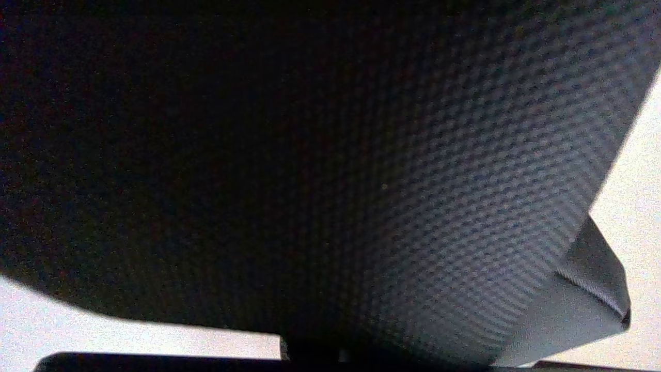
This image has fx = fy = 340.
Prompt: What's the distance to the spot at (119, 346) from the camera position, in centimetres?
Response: 47.4 cm

